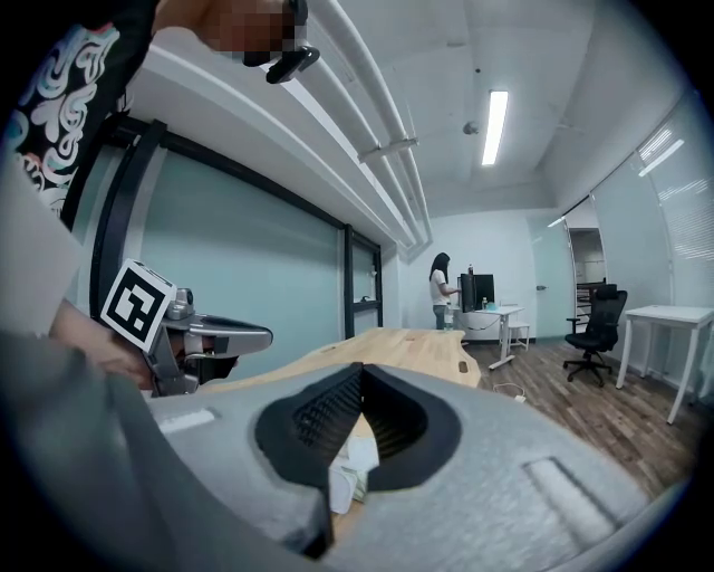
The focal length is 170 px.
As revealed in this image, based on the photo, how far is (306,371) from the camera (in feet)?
2.028

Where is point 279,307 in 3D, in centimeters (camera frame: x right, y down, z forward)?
(-55.5, 18.1, 107.5)

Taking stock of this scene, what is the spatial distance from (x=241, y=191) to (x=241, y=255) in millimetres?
396

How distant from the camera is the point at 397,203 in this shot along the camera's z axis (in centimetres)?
173.7

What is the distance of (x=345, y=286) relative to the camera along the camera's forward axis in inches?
67.85

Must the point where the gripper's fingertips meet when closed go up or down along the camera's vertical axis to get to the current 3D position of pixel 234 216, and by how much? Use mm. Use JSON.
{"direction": "up", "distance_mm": 428}

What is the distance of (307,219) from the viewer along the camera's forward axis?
134.1cm

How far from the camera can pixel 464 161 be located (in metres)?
2.384

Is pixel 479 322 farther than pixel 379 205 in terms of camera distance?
Yes

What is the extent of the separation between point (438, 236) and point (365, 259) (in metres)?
1.818

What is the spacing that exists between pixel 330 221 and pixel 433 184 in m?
2.900

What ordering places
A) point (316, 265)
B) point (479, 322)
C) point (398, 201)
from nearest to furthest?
point (316, 265), point (398, 201), point (479, 322)

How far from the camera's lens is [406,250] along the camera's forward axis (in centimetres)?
332.1

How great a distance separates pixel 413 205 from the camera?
3289mm

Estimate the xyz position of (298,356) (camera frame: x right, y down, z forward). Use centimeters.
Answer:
(-47.8, 57.8, 118.1)

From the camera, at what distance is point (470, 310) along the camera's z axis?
203.6cm

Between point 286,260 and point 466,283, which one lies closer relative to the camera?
point 286,260

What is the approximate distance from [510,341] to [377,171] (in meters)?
3.108

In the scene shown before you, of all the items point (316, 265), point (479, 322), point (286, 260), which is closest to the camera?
point (286, 260)

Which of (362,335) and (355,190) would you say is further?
(355,190)

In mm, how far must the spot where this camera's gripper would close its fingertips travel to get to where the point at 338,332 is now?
1644

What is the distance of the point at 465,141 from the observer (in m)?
1.935

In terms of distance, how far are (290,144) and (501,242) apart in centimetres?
355.9

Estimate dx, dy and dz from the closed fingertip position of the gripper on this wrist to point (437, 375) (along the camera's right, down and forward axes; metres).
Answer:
(0.289, 0.294, 0.434)

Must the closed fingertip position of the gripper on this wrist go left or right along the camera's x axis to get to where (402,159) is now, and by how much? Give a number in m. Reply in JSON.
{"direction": "right", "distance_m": 0.314}

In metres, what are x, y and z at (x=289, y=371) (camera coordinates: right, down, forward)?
(-0.293, 0.370, 0.613)

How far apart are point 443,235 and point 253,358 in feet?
11.447
